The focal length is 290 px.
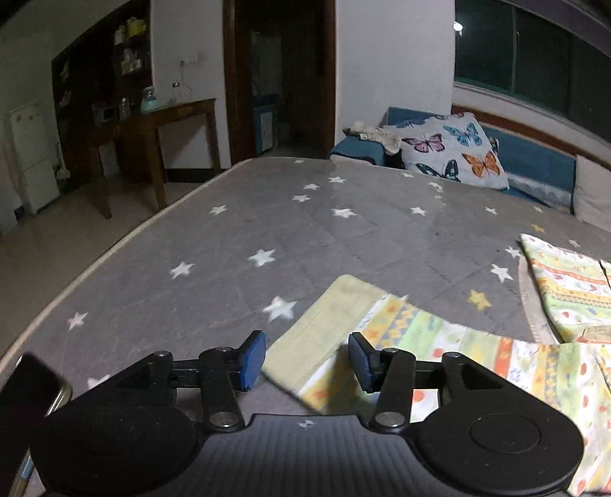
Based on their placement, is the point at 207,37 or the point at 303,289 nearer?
the point at 303,289

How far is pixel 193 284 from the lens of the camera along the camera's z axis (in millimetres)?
233

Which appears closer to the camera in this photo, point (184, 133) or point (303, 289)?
point (303, 289)

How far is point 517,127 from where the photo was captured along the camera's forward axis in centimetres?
146.0

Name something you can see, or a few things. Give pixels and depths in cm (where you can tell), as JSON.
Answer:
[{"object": "white fridge", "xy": [31, 153]}, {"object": "butterfly-printed pillow", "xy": [451, 149], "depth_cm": 121.9}, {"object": "blue sofa", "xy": [535, 161], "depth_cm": 126.5}, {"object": "wooden side table", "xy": [180, 115], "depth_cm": 161.5}, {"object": "grey star-printed mat", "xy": [237, 237], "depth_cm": 29.3}]

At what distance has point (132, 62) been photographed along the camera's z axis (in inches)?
74.69

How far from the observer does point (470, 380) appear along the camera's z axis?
0.082 meters

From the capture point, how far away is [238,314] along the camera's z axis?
20.5 cm

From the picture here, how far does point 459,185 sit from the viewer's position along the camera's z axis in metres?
0.443

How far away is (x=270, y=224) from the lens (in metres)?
0.316

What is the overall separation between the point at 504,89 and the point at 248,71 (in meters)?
2.196

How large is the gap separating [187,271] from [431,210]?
306 millimetres

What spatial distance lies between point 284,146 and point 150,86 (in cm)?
174.1

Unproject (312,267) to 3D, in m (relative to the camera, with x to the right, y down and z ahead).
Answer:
(0.004, -0.001, 0.251)

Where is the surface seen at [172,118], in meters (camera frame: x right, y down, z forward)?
(-0.909, -1.009, 1.558)

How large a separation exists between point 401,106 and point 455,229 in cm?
164.7

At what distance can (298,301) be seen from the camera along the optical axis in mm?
216

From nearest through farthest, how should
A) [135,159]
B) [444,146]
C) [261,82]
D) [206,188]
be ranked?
[206,188] < [444,146] < [135,159] < [261,82]
